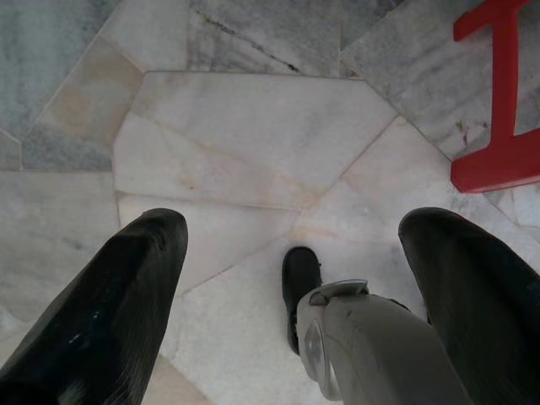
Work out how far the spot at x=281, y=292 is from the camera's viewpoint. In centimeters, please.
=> 63.2
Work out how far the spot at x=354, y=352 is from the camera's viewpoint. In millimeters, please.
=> 195
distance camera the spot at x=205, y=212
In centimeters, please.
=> 63.6
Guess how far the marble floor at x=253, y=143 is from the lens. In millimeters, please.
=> 639
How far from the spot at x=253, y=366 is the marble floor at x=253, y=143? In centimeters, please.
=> 41.2
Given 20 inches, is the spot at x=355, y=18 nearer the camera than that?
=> No
